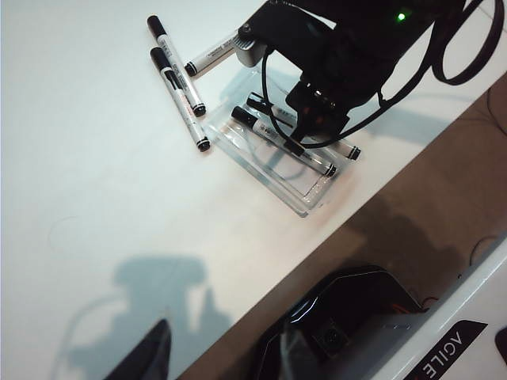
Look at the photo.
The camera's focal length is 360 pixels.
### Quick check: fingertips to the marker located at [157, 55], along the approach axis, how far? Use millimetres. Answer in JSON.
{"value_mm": 408}

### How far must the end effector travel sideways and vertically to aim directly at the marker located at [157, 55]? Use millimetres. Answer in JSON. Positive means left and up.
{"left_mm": 123, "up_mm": 10}

